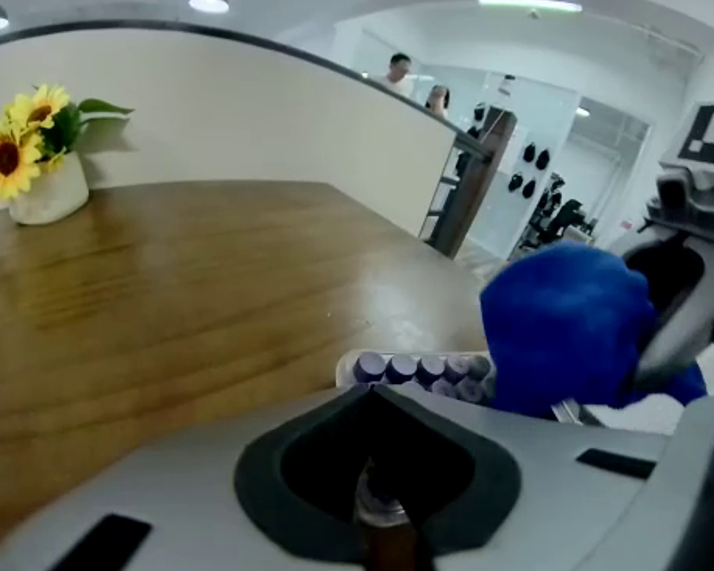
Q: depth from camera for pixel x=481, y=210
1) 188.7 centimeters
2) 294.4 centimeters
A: 2
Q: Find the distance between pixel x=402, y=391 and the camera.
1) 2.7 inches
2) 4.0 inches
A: 2
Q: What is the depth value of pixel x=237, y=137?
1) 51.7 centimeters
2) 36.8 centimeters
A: 2
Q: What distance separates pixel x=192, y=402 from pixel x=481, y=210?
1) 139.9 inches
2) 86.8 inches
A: 1
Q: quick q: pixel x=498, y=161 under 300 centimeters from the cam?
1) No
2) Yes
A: 2
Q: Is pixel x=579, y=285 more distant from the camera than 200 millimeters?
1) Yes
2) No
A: 2
